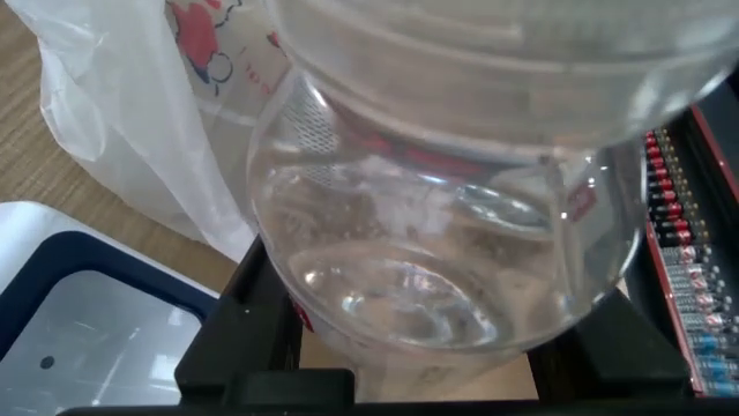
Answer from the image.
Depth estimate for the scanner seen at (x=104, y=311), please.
13.9 centimetres
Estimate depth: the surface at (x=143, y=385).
14.6 centimetres
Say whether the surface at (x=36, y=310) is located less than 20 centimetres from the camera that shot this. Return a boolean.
true
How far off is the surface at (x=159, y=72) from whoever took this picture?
12.4 centimetres
